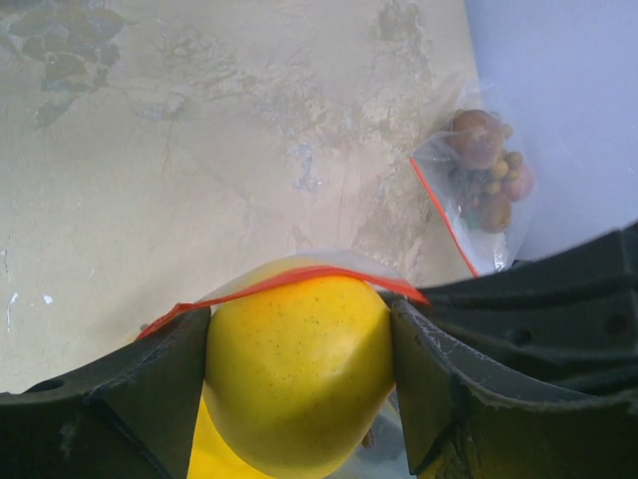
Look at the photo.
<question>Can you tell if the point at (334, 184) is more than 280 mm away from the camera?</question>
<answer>yes</answer>
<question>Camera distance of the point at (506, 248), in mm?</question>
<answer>Roughly 599 mm from the viewpoint.</answer>
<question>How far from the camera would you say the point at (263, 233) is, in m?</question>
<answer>Roughly 0.423 m.</answer>
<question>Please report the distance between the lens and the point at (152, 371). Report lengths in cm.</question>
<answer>Depth: 8.7 cm.</answer>
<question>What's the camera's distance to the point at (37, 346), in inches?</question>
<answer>12.5 in from the camera.</answer>
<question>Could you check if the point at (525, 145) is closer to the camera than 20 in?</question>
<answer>no</answer>
